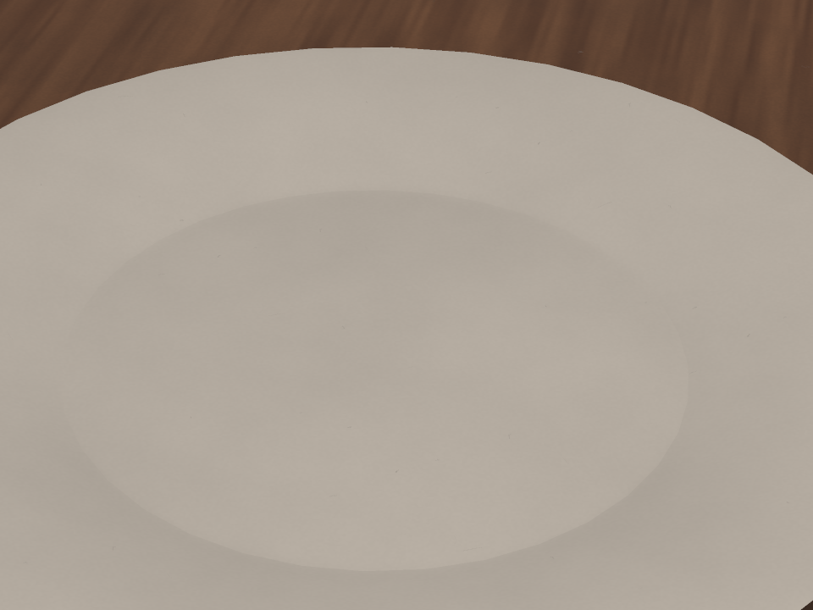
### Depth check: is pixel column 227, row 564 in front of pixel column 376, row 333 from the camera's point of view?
Yes.

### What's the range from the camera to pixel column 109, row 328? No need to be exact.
Roughly 434 millimeters from the viewpoint.

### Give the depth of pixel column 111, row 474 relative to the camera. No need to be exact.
It's 395 millimeters away.

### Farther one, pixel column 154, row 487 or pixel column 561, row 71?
Farther: pixel column 561, row 71

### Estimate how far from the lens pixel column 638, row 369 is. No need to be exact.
The depth is 425 millimeters.

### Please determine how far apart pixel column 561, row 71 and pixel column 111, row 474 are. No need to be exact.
I get 174 millimeters.

